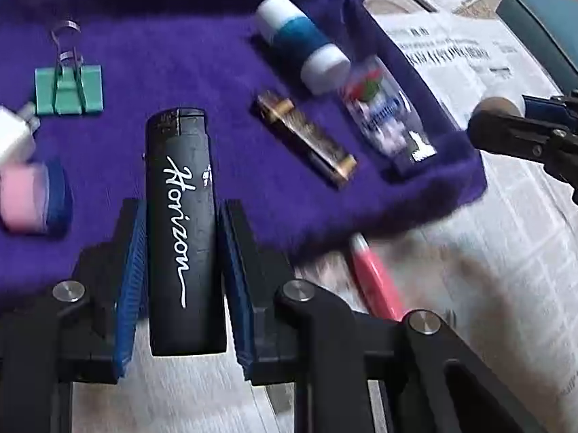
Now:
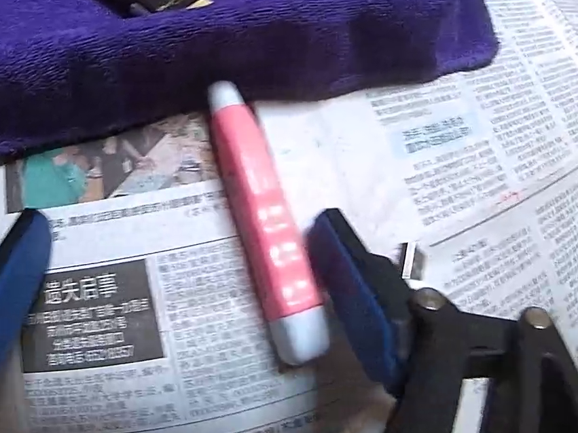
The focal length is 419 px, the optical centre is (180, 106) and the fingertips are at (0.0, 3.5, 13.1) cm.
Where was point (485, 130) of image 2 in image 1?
[479, 241]
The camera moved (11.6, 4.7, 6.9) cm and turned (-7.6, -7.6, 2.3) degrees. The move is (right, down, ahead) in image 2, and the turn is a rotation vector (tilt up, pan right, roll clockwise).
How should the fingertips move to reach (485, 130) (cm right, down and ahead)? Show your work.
In image 1: (479, 241)
Lens distortion: too large to triangulate
Estimated depth ≈ 13.8 cm
Right of the camera ≈ 12.5 cm
Down from the camera ≈ 1.0 cm
Offset = (right, down, depth) − fingertips = (12.5, 1.0, 13.8) − (0.0, 3.5, 13.1) = (12.5, -2.5, 0.7) cm
Would the fingertips close on that exact spot? no
